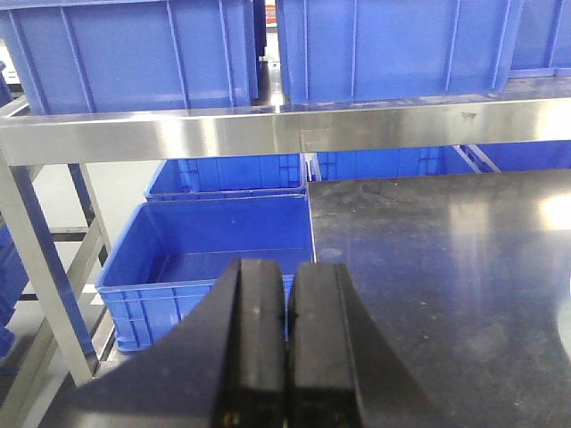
Prompt: Pixel x=531, y=30 — depth? Reply in plain English.
Response: Pixel x=531, y=30 sits about 693 mm away.

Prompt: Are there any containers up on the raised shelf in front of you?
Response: Yes, there are.

Prompt: What's the distance to pixel x=503, y=288 from the camera position? Reply in plain English.
Response: Roughly 414 mm from the viewpoint.

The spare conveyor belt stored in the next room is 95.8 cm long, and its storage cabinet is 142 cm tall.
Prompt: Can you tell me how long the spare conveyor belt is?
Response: The spare conveyor belt is 95.8 cm long.

Prompt: Compute the depth of the shelf rail at pixel x=268, y=134 in camera coordinates. Reply in plain English.
Response: I'd say 599 mm.

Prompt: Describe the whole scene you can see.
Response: A metal rack holds blue crates on a raised shelf, with more blue crates below it. To the right of the lower crates is a dark, shiny surface, with pale objects partly visible at the right edge. The dark gripper reaches in from the bottom of the view.

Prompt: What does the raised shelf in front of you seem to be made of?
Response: Metal, probably steel

